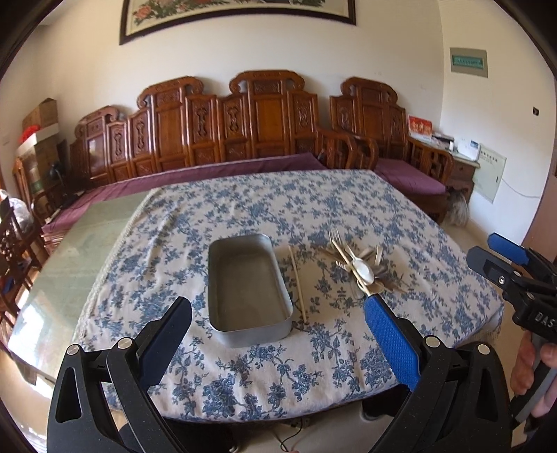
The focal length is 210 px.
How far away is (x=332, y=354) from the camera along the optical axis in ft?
0.916

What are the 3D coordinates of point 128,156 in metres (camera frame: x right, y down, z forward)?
(-1.113, -0.603, 1.230)

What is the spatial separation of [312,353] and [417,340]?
0.250 m

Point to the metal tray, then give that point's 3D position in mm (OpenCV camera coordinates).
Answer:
(246, 290), at (-58, 96, 380)

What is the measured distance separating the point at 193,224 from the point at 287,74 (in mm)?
1274

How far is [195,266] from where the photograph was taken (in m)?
0.430

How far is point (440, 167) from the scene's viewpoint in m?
1.128

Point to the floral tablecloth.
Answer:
(244, 216)

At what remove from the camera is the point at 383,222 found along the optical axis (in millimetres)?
561

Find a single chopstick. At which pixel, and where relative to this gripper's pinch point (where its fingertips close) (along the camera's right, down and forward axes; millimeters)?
(298,282), offset (38, 50, 263)

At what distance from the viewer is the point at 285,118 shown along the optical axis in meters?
1.310

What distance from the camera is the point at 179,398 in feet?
0.701

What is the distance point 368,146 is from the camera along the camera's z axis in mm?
1014

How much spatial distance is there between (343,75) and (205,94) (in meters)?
1.017

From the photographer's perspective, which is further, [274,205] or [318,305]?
[274,205]

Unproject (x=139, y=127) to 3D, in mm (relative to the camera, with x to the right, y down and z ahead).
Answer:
(-1008, -797, 1169)

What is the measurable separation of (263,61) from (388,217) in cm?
135.1

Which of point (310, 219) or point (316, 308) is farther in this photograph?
point (310, 219)

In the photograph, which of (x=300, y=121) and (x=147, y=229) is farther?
(x=300, y=121)

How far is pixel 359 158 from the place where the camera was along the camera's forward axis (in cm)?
108.6
